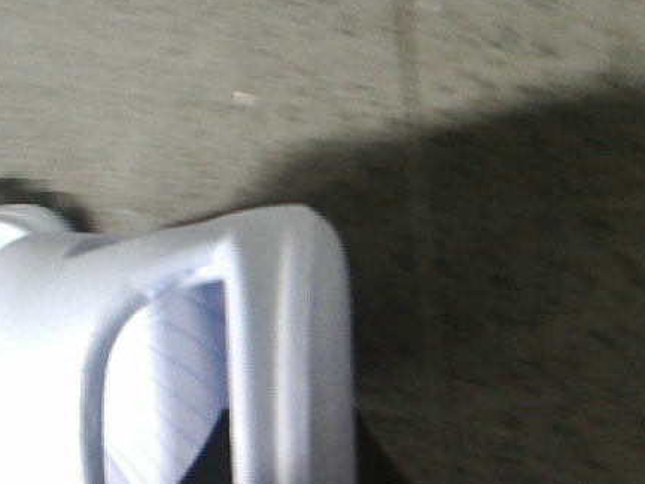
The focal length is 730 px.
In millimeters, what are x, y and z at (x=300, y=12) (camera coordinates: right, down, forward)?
(-7, -66, 214)

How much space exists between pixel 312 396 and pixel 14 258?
0.10 m

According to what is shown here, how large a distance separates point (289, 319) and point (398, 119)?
106mm

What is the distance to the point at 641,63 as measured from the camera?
0.474 feet

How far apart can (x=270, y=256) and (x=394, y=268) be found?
0.09 metres

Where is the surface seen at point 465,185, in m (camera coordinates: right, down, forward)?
(0.033, -0.013, 0.173)

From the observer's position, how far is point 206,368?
15.6 cm

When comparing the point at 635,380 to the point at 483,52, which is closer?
the point at 635,380

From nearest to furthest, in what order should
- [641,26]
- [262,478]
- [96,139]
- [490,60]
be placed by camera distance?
[262,478] < [641,26] < [490,60] < [96,139]

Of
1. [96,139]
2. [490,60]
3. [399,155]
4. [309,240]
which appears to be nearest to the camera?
[309,240]

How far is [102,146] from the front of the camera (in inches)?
12.32

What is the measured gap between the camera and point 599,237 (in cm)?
15.0

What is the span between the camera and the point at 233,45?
0.24 metres

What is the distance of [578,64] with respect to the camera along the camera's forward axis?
0.503 feet

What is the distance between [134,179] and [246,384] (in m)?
0.22

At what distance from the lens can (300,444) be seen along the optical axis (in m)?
0.09

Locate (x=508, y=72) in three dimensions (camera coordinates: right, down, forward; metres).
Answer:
(0.040, -0.037, 0.165)

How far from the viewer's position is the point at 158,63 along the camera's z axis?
27.4 centimetres

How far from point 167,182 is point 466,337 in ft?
0.47

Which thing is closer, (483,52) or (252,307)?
(252,307)

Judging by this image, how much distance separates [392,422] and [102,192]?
182 millimetres

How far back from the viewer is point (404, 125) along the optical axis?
0.614 ft

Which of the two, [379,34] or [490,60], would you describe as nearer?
[490,60]
